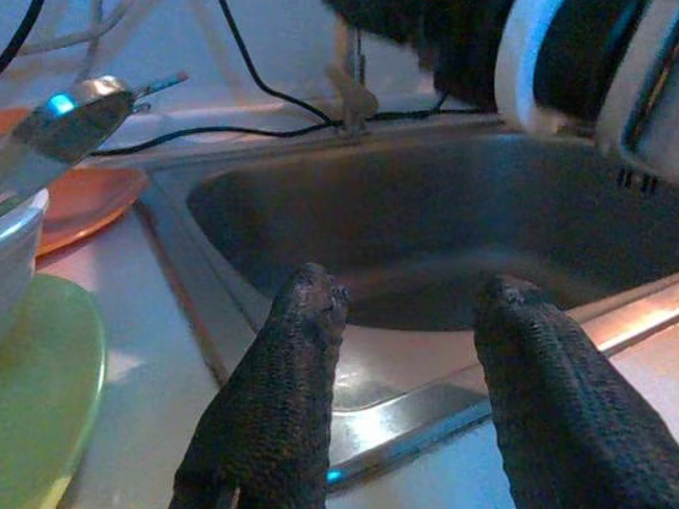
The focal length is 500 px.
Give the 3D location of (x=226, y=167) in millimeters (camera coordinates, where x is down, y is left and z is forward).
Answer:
(-80, 104, 461)

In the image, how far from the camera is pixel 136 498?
132 millimetres

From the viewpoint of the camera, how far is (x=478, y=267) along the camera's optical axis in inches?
24.11

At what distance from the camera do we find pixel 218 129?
0.533 m

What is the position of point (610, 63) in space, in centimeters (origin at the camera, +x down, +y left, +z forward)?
(-5.3, -7.5, 13.3)

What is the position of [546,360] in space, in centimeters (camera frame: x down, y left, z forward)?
(1.5, -2.9, 6.7)

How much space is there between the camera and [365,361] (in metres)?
0.178

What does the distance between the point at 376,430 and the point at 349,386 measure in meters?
0.023

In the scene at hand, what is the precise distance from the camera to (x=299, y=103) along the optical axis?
54.0cm

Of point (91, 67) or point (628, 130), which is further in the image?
point (91, 67)

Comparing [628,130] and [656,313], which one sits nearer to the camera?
[628,130]

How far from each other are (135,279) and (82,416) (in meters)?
0.119

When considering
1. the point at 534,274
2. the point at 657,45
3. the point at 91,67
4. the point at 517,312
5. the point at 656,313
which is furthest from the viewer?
the point at 534,274

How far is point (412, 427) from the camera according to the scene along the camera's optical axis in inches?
5.66

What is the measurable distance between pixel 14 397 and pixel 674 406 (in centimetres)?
21.2

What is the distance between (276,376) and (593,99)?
0.126 meters

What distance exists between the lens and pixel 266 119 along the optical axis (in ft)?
1.814

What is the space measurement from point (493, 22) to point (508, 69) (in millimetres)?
15

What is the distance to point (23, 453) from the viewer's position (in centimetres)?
13.7

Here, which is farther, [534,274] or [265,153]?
[534,274]

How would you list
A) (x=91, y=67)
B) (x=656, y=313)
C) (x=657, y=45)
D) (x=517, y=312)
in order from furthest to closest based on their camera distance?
(x=91, y=67)
(x=656, y=313)
(x=657, y=45)
(x=517, y=312)

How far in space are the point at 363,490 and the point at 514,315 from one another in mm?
76

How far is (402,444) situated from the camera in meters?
0.139
